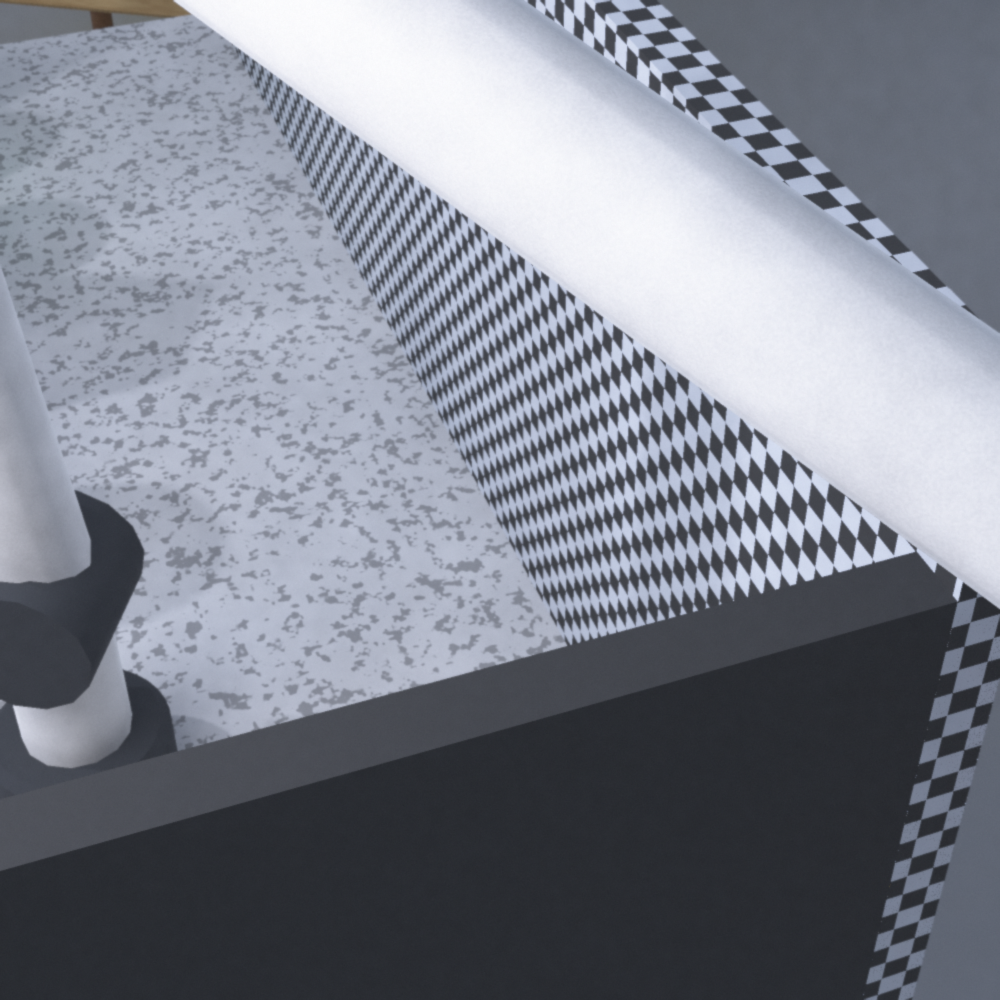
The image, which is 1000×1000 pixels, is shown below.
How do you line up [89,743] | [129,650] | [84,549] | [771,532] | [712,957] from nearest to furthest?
[712,957] < [771,532] < [84,549] < [89,743] < [129,650]

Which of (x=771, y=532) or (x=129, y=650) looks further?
(x=129, y=650)

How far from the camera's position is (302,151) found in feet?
3.536

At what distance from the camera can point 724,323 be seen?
1.100 ft

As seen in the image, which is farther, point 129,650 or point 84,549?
point 129,650

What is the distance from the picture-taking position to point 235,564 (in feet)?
2.676

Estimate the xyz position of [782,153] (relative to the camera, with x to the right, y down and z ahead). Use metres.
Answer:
(0.081, -0.099, 0.495)

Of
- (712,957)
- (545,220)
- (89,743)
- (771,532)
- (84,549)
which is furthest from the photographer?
(89,743)

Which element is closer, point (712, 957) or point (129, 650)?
point (712, 957)

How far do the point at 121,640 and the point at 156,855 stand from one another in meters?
0.402

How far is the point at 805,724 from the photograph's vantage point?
0.445m

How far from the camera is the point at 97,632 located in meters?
0.625

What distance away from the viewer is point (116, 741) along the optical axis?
68.1cm

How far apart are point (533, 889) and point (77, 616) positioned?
0.239m

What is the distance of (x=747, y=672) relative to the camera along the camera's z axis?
0.422m

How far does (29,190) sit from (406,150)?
2.546 ft

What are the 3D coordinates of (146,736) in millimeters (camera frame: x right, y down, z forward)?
(-141, 94, 688)

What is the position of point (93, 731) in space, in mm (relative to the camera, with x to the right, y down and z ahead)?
(-158, 90, 668)

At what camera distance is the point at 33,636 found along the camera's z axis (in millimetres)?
614

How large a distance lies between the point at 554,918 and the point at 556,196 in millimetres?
208

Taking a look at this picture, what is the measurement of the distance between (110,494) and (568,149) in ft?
1.830

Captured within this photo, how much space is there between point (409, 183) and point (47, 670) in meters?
0.335

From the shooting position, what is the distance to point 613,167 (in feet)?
1.110
